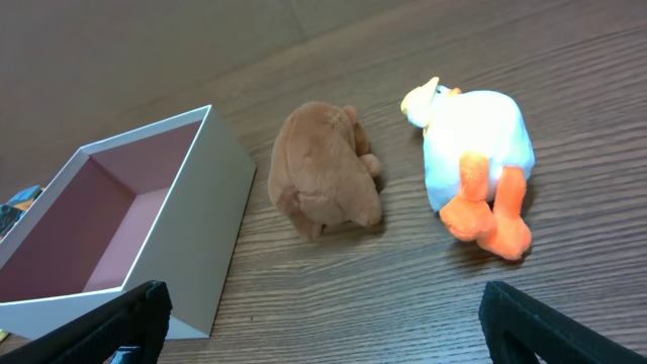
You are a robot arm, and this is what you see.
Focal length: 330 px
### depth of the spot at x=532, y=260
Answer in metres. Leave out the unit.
0.210

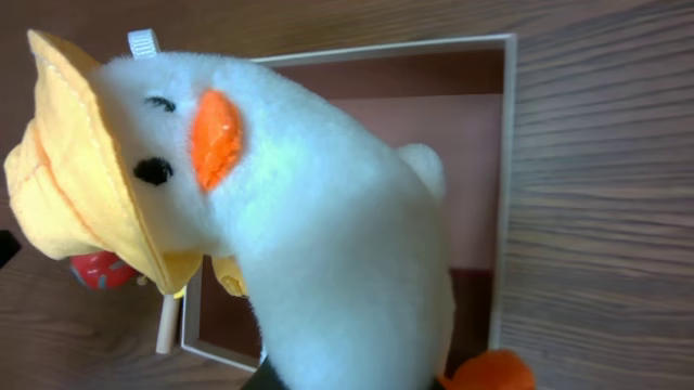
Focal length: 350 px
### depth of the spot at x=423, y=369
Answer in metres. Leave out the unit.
0.069

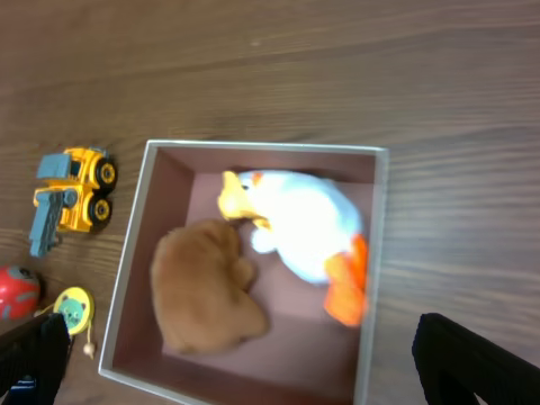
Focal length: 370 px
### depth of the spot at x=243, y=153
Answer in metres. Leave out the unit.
0.299

